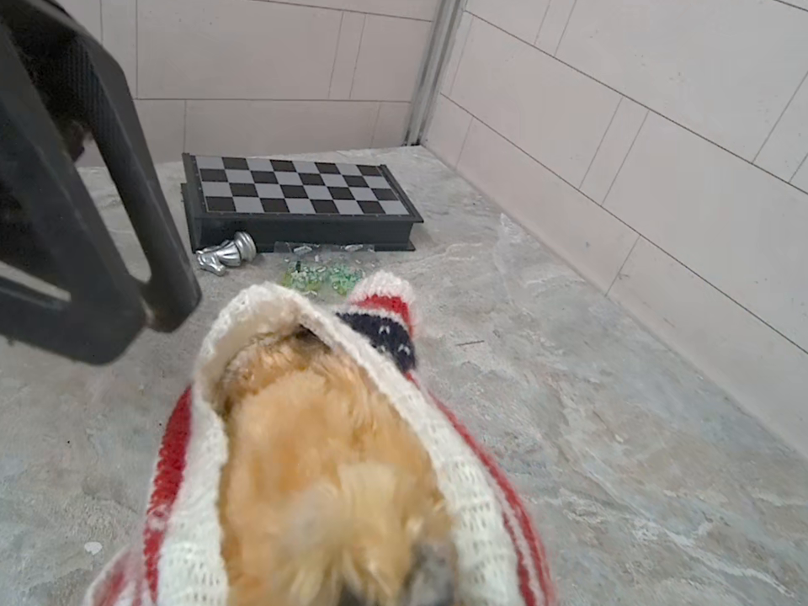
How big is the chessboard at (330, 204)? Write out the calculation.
Physical span ≈ 25.1 cm
Edges: (184, 201), (414, 207)
Span in pixels = √((414 − 184)² + (207 − 201)²) = 230 px
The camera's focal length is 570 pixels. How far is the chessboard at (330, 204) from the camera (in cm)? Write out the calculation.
Distance = focal length × physical span ÷ span in pixels = 570 × 25.1 ÷ 230 = 62.2 cm
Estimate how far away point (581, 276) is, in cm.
71.3
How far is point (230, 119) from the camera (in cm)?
78.0
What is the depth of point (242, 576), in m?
0.107
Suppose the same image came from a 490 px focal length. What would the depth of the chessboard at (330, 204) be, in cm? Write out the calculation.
Distance = focal length × physical span ÷ span in pixels = 490 × 25.1 ÷ 230 = 53.5 cm
